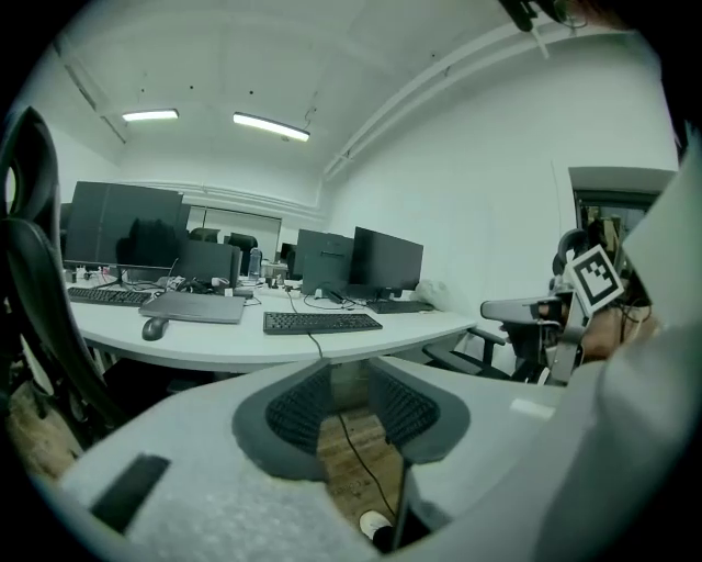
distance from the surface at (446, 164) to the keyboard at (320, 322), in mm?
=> Close to 1779 millimeters.
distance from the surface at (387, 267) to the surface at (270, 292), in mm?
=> Close to 742 millimeters.
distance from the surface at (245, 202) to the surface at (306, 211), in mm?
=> Close to 1259 millimeters.
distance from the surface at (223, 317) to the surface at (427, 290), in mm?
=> Close to 1157 millimeters.
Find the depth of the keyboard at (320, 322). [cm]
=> The keyboard at (320, 322) sits about 56.9 centimeters away.
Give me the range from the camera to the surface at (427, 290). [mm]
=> Roughly 1112 millimeters.
